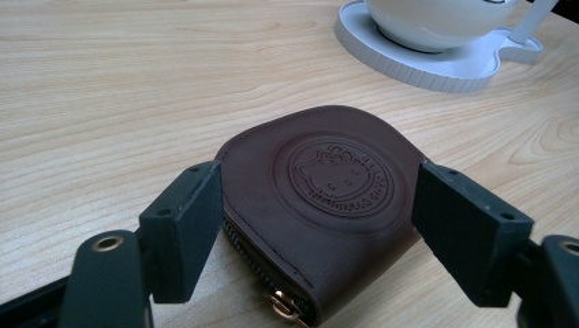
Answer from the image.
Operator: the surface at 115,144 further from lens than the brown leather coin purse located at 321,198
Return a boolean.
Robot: true
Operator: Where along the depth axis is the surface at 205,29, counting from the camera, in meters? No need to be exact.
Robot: 0.26 meters
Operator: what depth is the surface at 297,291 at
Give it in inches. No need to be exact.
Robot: 4 inches
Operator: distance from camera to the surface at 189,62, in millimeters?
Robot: 223 millimeters
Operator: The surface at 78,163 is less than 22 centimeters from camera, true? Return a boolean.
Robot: true
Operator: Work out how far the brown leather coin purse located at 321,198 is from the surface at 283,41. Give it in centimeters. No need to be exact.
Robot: 20 centimeters
